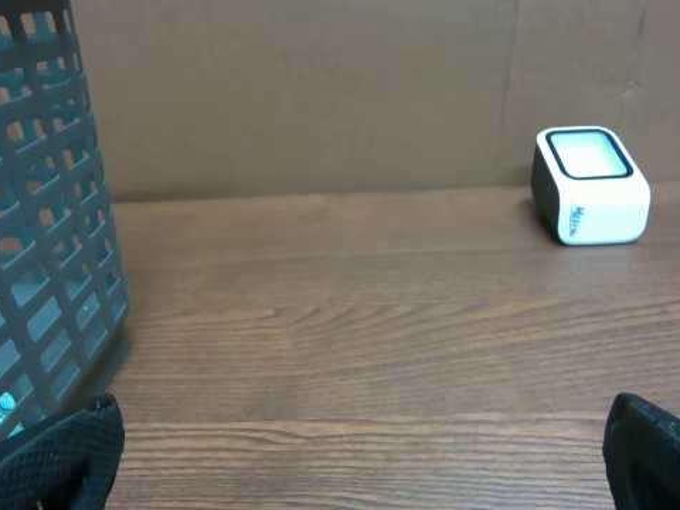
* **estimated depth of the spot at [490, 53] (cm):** 54
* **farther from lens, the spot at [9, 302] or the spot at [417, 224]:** spot at [417, 224]
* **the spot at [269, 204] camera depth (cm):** 61
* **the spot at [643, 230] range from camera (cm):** 45
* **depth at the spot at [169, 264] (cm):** 50
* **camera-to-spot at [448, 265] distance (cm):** 45
